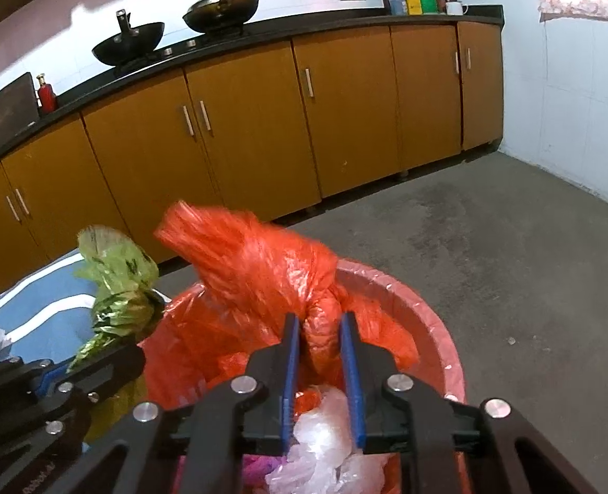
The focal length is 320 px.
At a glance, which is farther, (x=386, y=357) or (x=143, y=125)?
(x=143, y=125)

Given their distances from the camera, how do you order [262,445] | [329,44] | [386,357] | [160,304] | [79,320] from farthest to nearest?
1. [329,44]
2. [79,320]
3. [160,304]
4. [386,357]
5. [262,445]

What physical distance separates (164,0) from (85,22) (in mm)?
414

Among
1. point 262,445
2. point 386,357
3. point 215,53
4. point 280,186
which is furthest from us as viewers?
point 280,186

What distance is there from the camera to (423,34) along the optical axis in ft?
3.50

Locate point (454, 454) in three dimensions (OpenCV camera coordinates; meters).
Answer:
(0.030, 0.043, 0.051)

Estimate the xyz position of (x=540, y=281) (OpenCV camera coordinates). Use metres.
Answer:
(0.732, 0.110, 0.797)

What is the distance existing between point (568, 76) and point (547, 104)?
0.687 feet

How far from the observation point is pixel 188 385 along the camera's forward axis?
0.30m

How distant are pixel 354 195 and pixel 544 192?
921mm

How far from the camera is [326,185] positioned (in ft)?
4.23

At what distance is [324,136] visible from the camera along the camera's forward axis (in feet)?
3.85

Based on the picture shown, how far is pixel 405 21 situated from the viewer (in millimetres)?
1015

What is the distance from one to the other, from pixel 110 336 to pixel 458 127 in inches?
64.02

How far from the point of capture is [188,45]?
0.97 metres

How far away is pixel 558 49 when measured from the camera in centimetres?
90.8

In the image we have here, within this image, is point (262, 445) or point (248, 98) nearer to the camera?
point (262, 445)

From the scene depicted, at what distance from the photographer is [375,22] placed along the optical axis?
3.238ft

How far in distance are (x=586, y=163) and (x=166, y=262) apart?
1994 millimetres

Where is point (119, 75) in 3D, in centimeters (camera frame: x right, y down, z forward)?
(-76.8, -70.1, 102.4)

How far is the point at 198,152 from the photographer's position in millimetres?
1036

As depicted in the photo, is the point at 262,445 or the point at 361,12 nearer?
the point at 262,445

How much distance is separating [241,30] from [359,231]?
0.95m
